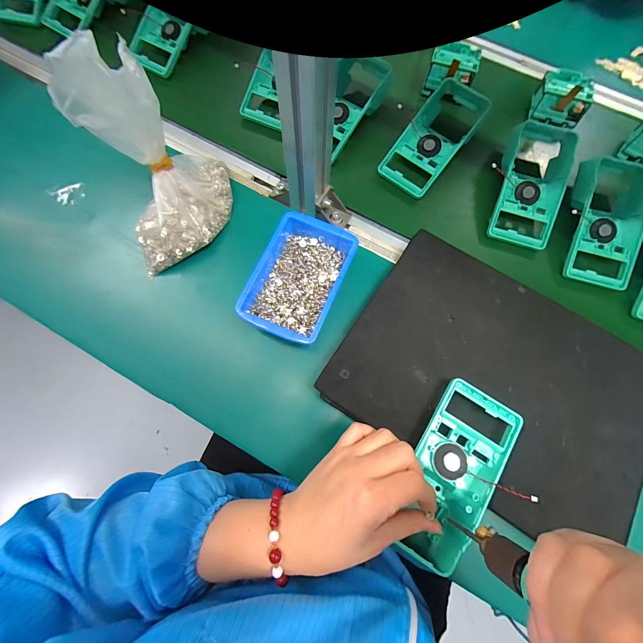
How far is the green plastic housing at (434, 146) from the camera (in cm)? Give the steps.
Edges: (470, 87), (397, 187)
Real size ≈ 18.6 cm
Size in pixels = √((470 − 397)² + (187 − 87)²) = 124 px
Focal length ≈ 290 px
Distance from the camera = focal length × real size / size in pixels = 290 × 18.6 / 124 = 43.5 cm
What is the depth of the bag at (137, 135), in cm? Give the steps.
Edges: (80, 30), (202, 248)
Real size ≈ 28.0 cm
Size in pixels = √((202 − 80)² + (248 − 30)²) = 250 px
Distance from the camera = focal length × real size / size in pixels = 290 × 28.0 / 250 = 32.5 cm
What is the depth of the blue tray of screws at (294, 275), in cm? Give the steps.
Edges: (321, 221), (270, 334)
Real size ≈ 15.6 cm
Size in pixels = √((321 − 270)² + (334 − 221)²) = 124 px
Distance from the camera = focal length × real size / size in pixels = 290 × 15.6 / 124 = 36.5 cm
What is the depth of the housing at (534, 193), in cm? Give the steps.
Edges: (547, 124), (514, 244)
Real size ≈ 17.9 cm
Size in pixels = √((547 − 514)² + (244 − 124)²) = 124 px
Distance from the camera = focal length × real size / size in pixels = 290 × 17.9 / 124 = 41.9 cm
